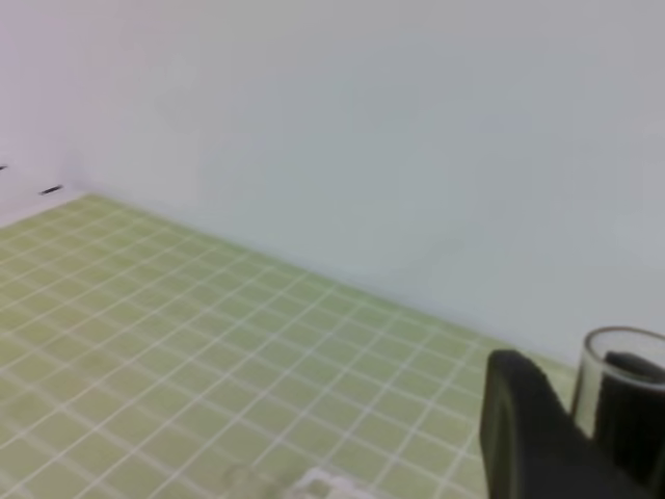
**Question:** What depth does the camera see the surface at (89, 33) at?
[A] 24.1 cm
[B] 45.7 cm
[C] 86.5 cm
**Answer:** [C]

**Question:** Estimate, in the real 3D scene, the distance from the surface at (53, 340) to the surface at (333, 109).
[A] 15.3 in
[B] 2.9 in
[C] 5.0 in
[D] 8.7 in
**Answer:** [A]

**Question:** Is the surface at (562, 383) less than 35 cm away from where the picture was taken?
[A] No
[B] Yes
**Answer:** [A]

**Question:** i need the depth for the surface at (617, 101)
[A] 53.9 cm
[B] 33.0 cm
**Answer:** [A]

